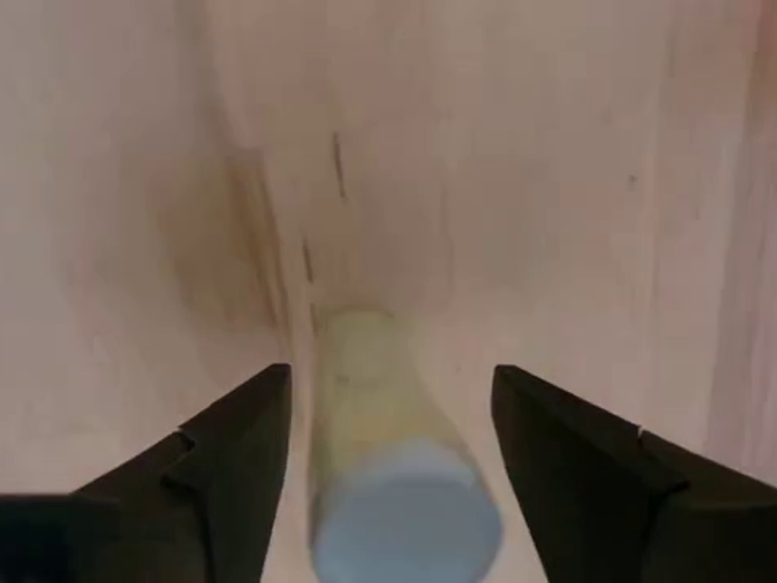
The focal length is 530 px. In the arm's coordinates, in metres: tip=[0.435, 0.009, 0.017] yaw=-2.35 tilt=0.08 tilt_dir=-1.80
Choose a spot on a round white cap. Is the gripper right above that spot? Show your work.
Round white cap: pixel (390, 470)
Going straight down, the gripper lands at: (399, 384)
Offset right in the picture ≈ -0.008 m
Offset up in the picture ≈ 0.012 m, after correcting for the viewing angle (in raw pixels, the point is below the landing spot)
Picture right, in the arm's axes = (cos(yaw), sin(yaw)) = (cos(-2.35), sin(-2.35)) = (-0.703, -0.711)
Picture up, in the arm's axes = (-sin(yaw), cos(yaw)) = (0.711, -0.703)
Move = offset right * picture right + offset up * picture up = -0.008 * (-0.703, -0.711) + 0.012 * (0.711, -0.703) = (0.014, -0.003) m
Target = tip + move = (0.435, 0.009) + (0.014, -0.003) = (0.449, 0.006) m
Length of the move = sqrt(0.014^2 + (-0.003)^2) = 0.014 m
Lined up (within 0.02 m)? 0.014 < 0.02, so yes
